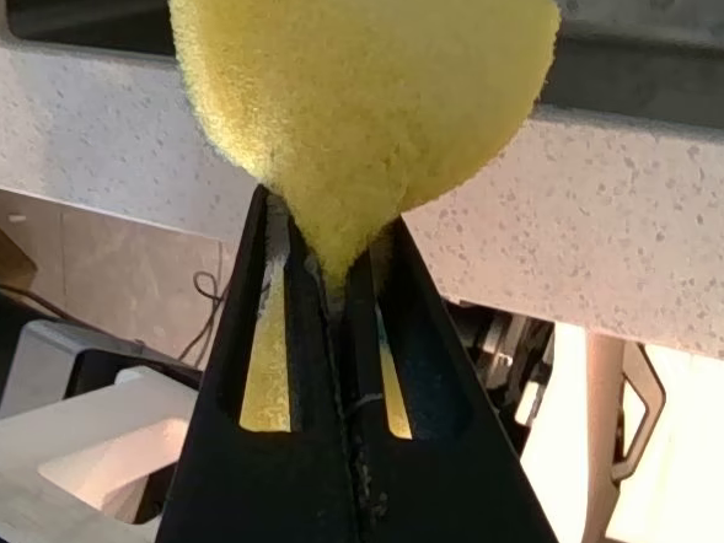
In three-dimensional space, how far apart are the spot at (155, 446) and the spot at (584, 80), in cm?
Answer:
32.6 cm
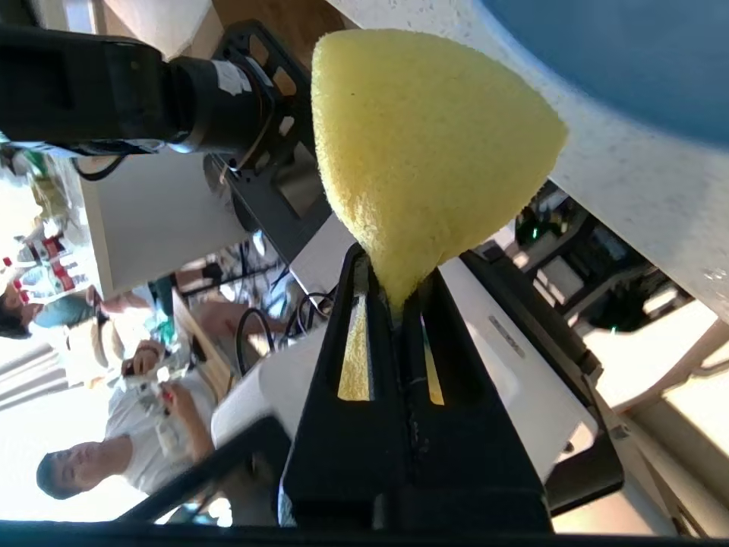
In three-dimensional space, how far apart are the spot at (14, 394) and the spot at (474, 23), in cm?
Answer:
460.4 cm
